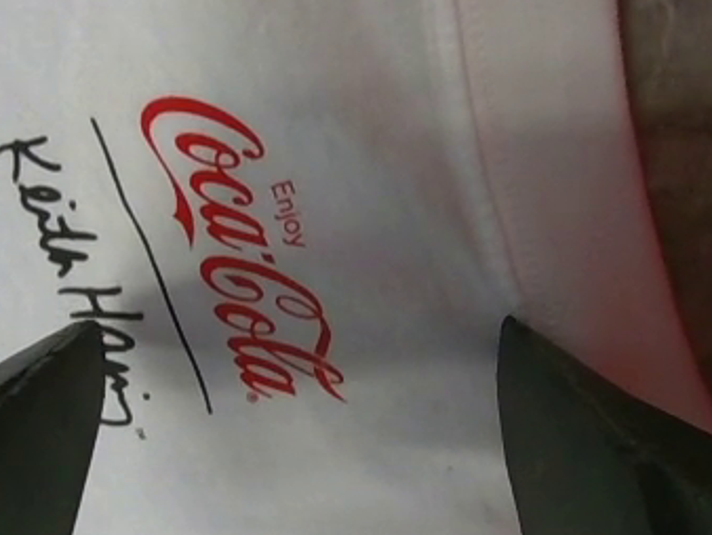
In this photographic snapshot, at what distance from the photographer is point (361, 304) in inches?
5.95

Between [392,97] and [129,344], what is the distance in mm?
71

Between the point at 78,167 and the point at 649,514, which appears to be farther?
the point at 78,167

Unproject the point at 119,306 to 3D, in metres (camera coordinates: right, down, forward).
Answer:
(-0.046, 0.007, 0.158)

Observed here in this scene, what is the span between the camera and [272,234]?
0.148 meters

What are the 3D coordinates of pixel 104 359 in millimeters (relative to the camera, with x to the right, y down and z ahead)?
(-46, 17, 149)

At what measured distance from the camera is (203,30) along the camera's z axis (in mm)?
135

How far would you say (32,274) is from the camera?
0.158 m

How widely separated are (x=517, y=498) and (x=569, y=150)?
57 mm

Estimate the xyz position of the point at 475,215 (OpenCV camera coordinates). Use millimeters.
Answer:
(20, -9, 140)

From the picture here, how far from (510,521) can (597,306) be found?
0.161 feet

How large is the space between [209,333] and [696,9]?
0.100m

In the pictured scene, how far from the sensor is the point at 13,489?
106 mm

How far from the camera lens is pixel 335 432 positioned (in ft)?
0.536

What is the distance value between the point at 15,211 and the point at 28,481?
0.061 metres

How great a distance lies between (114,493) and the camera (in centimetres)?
17.6

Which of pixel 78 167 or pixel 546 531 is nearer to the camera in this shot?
pixel 546 531

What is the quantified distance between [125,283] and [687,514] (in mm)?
112

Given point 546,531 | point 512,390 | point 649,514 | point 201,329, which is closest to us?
point 649,514

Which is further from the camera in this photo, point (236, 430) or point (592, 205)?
point (236, 430)

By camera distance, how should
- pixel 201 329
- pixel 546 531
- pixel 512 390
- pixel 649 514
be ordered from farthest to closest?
pixel 201 329 > pixel 512 390 > pixel 546 531 > pixel 649 514

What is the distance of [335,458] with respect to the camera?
16.6cm

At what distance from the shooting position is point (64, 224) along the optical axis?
15.3 centimetres
